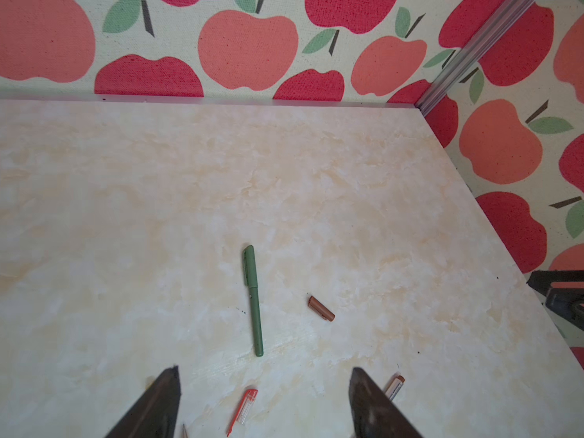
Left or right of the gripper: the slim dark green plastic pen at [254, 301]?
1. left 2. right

1

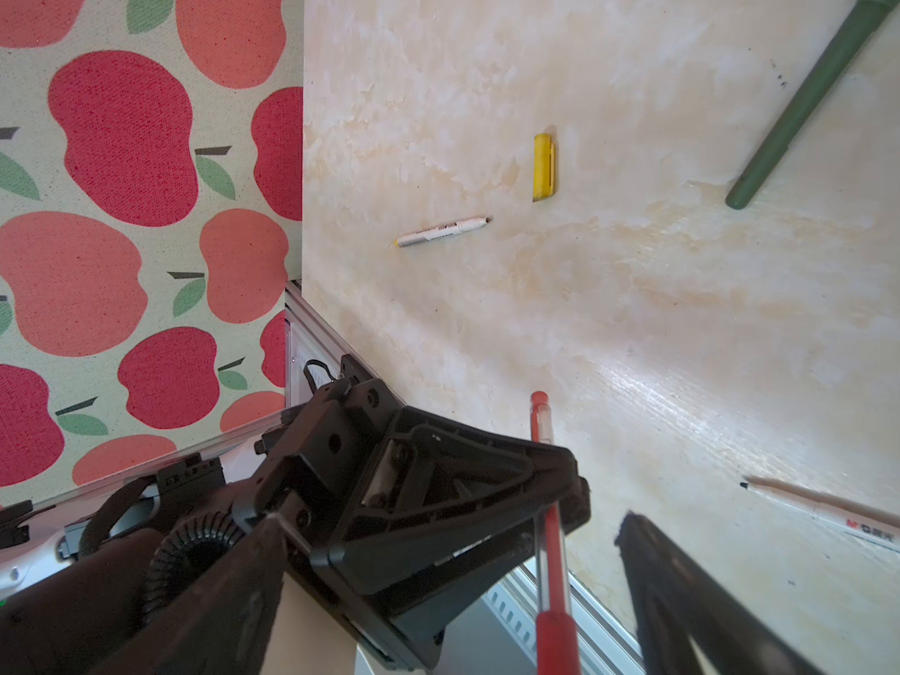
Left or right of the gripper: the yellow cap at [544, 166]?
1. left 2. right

2

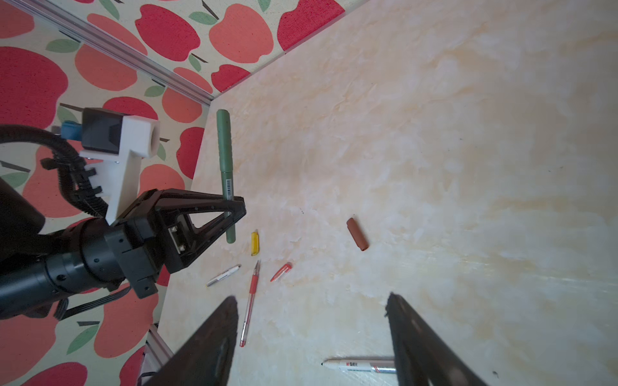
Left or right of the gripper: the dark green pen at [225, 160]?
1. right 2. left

2

